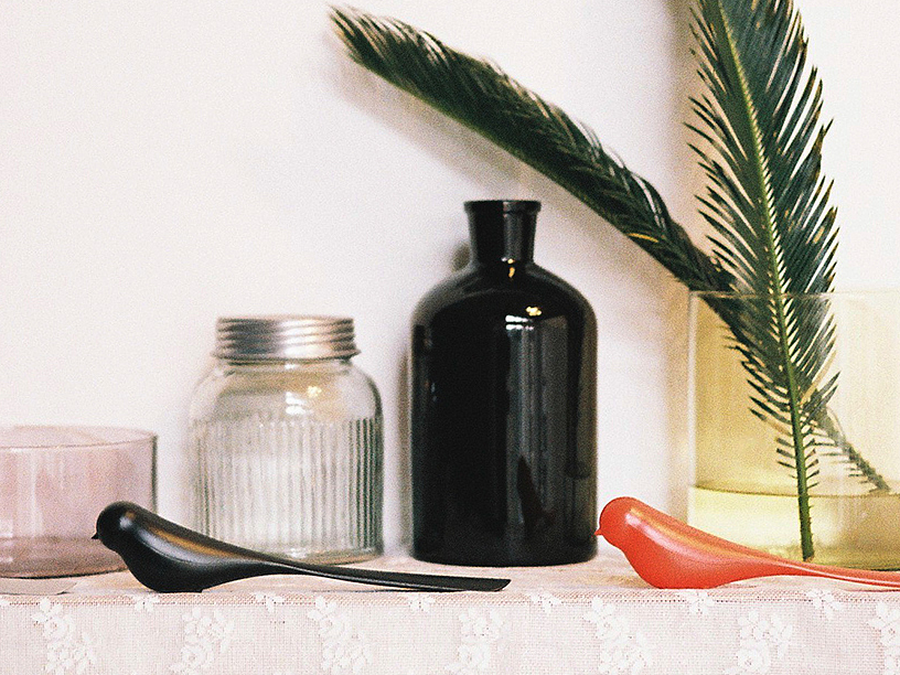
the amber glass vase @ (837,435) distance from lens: 31.3 in
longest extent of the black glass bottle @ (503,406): 7.1 in
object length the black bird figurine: 7.1 in
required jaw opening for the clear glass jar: 3.8 in
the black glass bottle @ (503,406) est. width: 3.5 in
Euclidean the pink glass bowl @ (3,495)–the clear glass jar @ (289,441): 5.7 in
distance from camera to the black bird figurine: 28.6 in
